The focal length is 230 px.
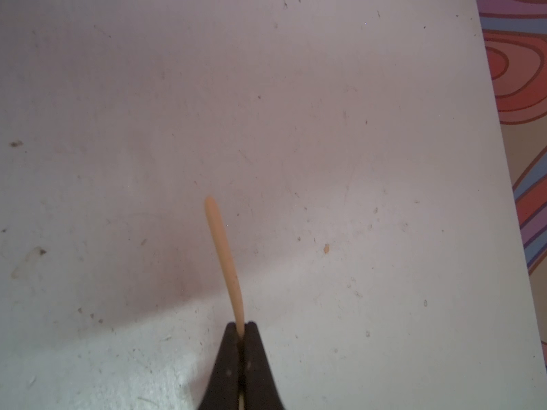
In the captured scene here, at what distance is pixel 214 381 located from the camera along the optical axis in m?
0.063

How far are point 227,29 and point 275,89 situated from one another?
5.0 centimetres

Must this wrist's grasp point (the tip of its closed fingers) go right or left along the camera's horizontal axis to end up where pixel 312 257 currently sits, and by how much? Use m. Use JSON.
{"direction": "right", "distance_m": 0.038}

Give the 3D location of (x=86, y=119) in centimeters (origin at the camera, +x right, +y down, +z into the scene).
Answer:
(-10.3, -4.4, 11.5)

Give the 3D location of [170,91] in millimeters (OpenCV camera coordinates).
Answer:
(-66, -66, 138)

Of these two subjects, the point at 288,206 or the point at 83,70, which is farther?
the point at 288,206

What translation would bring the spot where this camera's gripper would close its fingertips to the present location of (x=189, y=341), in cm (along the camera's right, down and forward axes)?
(-4.0, 2.5, 3.7)

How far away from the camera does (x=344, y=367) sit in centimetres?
18.5

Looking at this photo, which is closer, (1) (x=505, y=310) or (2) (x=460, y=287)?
(2) (x=460, y=287)

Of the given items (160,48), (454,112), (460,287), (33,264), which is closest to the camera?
(33,264)

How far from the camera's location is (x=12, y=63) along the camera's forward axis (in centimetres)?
10.1

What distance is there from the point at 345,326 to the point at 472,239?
0.199 meters

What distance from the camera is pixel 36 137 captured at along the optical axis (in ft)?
0.341

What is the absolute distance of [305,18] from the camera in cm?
19.5

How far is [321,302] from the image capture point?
17.9 centimetres

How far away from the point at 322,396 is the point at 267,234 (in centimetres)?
11.9

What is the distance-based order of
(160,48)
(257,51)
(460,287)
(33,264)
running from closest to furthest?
(33,264)
(160,48)
(257,51)
(460,287)

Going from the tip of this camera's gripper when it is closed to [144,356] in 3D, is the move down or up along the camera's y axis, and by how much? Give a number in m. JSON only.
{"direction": "down", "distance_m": 0.028}

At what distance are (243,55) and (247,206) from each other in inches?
4.04

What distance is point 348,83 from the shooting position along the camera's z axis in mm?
213

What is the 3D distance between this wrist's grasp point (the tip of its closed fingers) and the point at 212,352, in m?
0.062

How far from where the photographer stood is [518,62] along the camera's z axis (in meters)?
0.379

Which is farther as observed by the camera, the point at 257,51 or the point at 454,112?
the point at 454,112

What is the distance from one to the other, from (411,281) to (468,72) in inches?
10.27

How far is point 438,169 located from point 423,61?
111 mm

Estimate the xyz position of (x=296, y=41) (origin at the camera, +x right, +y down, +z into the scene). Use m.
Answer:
(0.017, -0.123, 0.188)

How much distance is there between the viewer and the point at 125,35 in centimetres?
12.8
